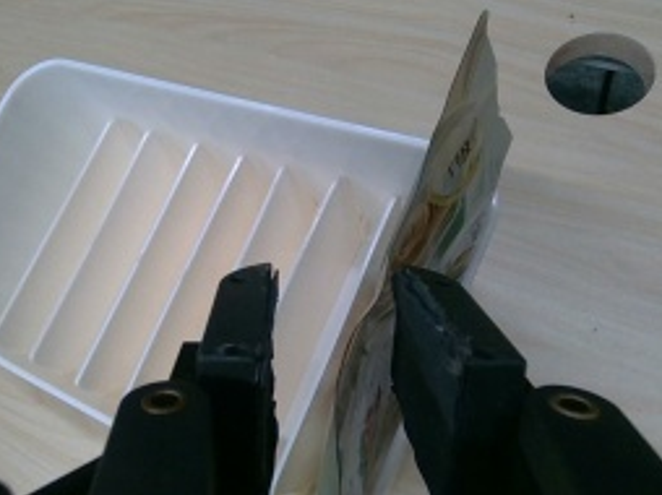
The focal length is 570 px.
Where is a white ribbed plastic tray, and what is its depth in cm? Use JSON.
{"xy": [142, 183], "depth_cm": 28.2}
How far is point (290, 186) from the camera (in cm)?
25.6
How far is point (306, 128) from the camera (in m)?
0.222
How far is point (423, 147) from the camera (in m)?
0.198
